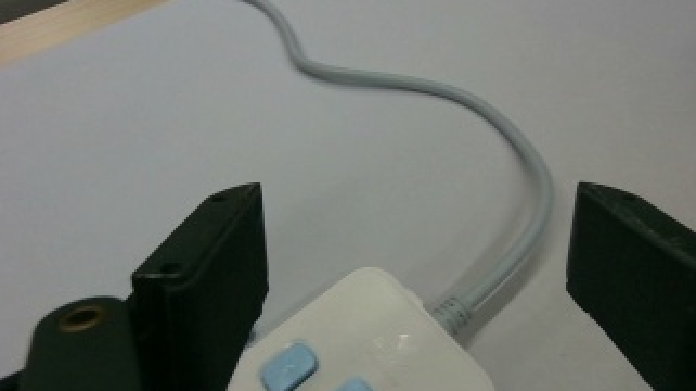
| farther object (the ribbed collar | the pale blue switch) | the ribbed collar |
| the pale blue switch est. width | 12 mm |
